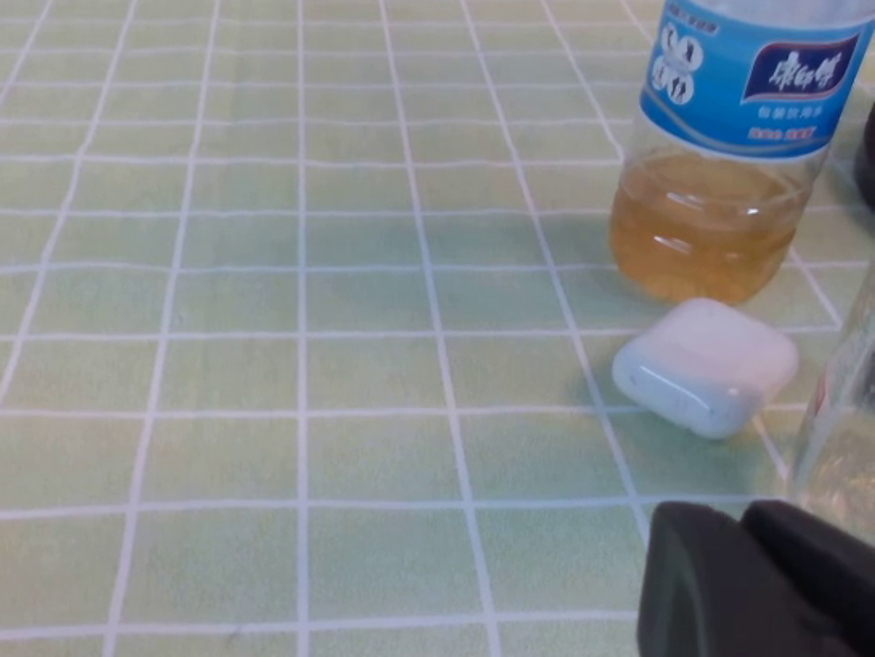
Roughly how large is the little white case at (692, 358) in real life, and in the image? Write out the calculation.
Actual span ≈ 4.1 cm
Opposite edges: (645, 333), (766, 399)
Span in the image = √((766 − 645)² + (399 − 333)²) = 138 px
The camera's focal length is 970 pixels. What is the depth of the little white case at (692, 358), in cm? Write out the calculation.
Distance from the camera = focal length × actual span / span in the image = 970 × 4.1 / 138 = 28.8 cm
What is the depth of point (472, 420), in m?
0.308
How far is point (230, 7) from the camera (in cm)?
56.0
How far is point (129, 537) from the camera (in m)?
0.270
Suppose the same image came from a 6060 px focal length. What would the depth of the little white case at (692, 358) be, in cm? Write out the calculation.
Distance from the camera = focal length × actual span / span in the image = 6060 × 4.1 / 138 = 180.0 cm
